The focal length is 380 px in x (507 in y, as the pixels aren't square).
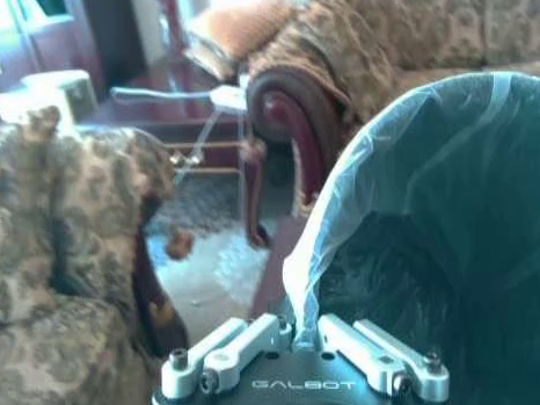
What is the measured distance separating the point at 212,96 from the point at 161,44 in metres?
0.95

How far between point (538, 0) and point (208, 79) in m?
1.40

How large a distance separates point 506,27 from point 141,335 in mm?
1589

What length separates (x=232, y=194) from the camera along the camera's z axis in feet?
6.42

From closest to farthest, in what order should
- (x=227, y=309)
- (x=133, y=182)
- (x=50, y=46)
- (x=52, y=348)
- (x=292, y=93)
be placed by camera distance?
1. (x=52, y=348)
2. (x=133, y=182)
3. (x=292, y=93)
4. (x=227, y=309)
5. (x=50, y=46)

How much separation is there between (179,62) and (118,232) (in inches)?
51.65

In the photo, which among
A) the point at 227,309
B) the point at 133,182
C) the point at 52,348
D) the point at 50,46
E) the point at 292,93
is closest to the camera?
the point at 52,348

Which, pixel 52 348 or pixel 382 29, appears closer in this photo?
pixel 52 348

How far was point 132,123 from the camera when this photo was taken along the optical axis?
1641mm

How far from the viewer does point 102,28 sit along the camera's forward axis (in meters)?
2.07

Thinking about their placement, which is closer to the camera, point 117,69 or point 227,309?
point 227,309

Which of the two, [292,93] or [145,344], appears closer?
[145,344]

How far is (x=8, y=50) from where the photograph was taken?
7.238ft

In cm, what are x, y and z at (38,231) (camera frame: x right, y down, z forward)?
(-56.1, 5.2, 91.7)

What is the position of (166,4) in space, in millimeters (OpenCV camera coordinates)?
(-561, -807, 2016)

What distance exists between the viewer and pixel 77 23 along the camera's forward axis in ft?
6.52

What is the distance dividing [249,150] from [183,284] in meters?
0.56

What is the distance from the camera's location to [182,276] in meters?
1.69

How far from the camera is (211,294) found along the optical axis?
1.59 metres

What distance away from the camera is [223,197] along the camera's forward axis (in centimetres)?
196.5

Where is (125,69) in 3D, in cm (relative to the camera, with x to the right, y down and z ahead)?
(-86.1, -59.8, 223.4)

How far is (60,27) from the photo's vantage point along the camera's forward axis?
2.04 metres

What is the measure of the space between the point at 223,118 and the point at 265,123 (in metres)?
0.25
